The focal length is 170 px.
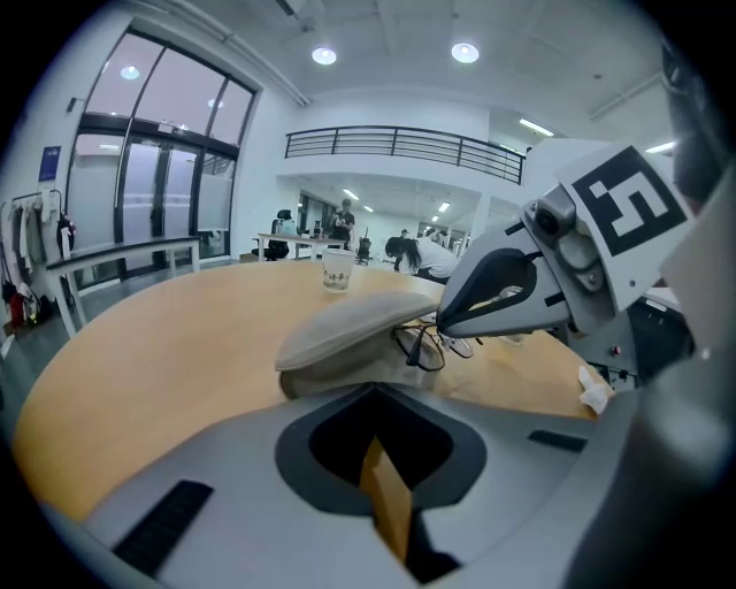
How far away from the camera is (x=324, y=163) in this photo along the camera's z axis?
344.0cm

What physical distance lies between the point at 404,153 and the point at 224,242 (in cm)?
453.8

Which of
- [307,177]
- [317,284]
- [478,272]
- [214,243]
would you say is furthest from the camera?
[307,177]

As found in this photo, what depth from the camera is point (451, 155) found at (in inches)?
115.84

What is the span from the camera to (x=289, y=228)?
2.356 meters

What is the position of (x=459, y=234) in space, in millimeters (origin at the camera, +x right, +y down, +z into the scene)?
(2912, -2012, 5297)

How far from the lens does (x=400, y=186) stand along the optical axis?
386.1cm

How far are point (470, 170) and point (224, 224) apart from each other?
5.519 m

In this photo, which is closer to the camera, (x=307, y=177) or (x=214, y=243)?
(x=214, y=243)

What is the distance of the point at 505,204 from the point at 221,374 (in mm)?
4625

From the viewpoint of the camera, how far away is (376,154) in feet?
10.453

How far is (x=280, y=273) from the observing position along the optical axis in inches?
17.41

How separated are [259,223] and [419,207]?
14.982 ft

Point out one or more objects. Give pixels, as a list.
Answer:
- glasses (428, 345)

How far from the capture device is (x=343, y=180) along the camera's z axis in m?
3.931

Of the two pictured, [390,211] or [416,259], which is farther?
[390,211]

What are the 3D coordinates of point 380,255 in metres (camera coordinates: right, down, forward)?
(0.264, -1.281, 5.726)

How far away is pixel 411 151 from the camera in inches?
121.90
